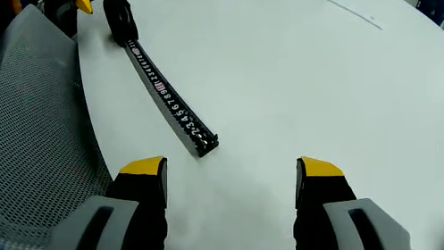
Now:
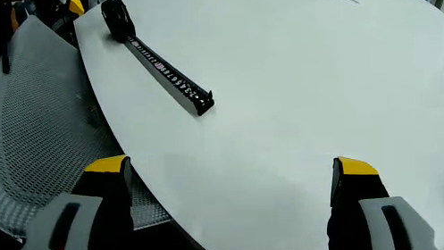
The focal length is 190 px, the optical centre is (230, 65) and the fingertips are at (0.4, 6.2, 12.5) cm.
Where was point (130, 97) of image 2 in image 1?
[125, 119]
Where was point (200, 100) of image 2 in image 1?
[203, 141]
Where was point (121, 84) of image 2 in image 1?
[115, 100]
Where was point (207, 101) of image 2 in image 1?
[211, 143]
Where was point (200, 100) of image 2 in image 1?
[203, 140]
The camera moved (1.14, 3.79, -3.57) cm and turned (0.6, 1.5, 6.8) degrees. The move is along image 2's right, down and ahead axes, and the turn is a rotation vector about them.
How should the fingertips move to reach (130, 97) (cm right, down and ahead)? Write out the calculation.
In image 1: (125, 119)
Lens distortion: too large to triangulate
Depth ≈ 22.4 cm
Right of the camera ≈ -13.2 cm
Down from the camera ≈ 4.2 cm
Offset = (right, down, depth) - fingertips = (-13.2, 4.2, 22.4) - (0.4, 6.2, 12.5) = (-13.6, -2.0, 9.9) cm
Between the fingers? no
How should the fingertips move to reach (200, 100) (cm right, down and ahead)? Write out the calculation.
In image 1: (203, 141)
Lens distortion: small
Without the rotation = (203, 141) rotated by (-0.6, -1.5, -6.8) degrees = (207, 147)
Disparity in y = 147 - 100 = 47 px
Pixels from centre = 147 - 65 = 82 px
Depth = (focal length × move down - pixels from centre × move ahead) / disparity = (190 × 3.79 - 82 × (-3.57)) / 47 = (720.1 - (-292.74)) / 47 = 1012.84 / 47 = 21.5 cm
Right of the camera = (x - centre x) × depth / focal length = (200 - 230) × 21.5 / 190 = -3.4 cm
Down from the camera = (y - centre y) × depth / focal length = (100 - 65) × 21.5 / 190 = 4.0 cm
Offset = (right, down, depth) - fingertips = (-3.4, 4.0, 21.5) - (0.4, 6.2, 12.5) = (-3.8, -2.2, 9.0) cm
Between the fingers? no
